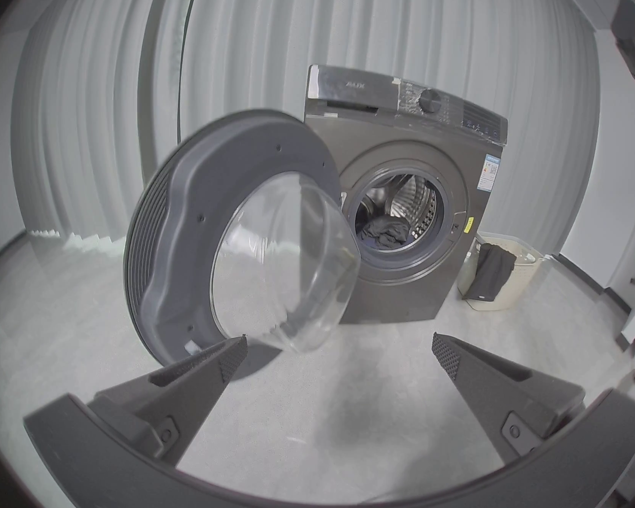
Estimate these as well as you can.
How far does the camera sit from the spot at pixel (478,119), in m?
0.356 metres
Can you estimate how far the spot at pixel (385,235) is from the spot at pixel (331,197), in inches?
15.0 inches
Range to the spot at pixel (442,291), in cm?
68.3 centimetres
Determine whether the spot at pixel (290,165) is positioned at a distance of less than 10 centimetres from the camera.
No
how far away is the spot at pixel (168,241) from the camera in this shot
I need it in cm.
15.7 centimetres
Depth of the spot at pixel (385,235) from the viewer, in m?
0.713 metres
